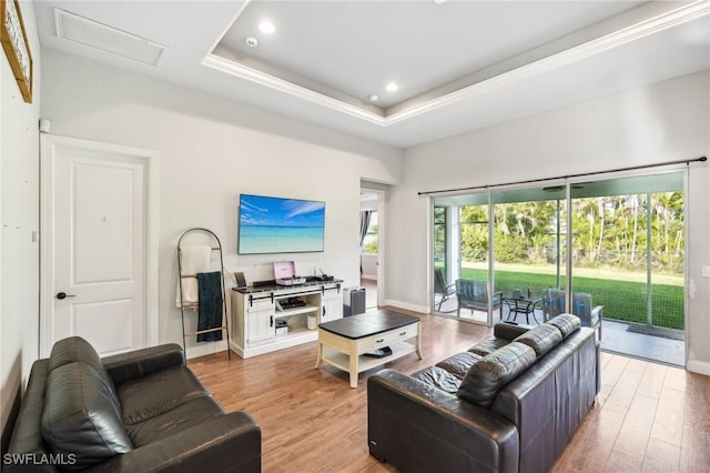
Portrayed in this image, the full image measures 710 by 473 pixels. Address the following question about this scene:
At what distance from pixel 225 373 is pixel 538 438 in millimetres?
2897

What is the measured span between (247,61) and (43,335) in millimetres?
3388

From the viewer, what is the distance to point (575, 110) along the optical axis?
4.25 meters

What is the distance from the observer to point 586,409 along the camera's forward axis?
253 centimetres

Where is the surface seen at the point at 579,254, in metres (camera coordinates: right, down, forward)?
(3.04, 0.25, 4.35)

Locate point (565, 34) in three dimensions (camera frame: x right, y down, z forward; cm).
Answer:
(214, -205, 327)

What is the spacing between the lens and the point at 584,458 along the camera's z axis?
2.12m

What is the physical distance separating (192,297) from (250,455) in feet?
8.53

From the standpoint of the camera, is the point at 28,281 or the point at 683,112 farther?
the point at 683,112

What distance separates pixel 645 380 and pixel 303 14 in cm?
486

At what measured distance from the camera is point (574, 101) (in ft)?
13.7

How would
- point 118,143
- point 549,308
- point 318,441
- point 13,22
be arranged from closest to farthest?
1. point 13,22
2. point 318,441
3. point 118,143
4. point 549,308

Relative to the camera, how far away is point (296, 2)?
9.18 feet

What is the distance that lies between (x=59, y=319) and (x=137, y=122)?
6.85 feet

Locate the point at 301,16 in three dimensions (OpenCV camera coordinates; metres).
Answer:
(-0.50, -2.03, 2.96)

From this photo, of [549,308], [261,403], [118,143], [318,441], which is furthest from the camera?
[549,308]

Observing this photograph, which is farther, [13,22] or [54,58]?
[54,58]

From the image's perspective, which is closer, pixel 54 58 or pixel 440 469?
pixel 440 469

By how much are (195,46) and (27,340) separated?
8.93 ft

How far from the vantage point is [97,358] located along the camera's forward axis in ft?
6.56

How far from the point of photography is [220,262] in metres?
3.99

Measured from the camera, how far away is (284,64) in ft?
12.6

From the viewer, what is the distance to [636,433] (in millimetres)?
2371
